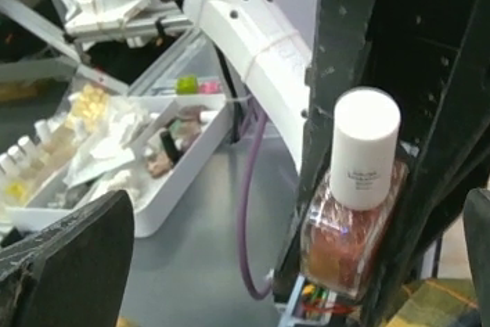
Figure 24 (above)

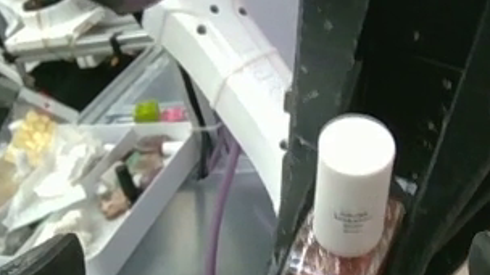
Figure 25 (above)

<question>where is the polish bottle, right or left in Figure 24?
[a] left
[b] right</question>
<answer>[b]</answer>
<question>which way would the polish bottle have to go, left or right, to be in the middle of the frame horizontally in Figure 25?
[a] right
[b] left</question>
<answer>[b]</answer>
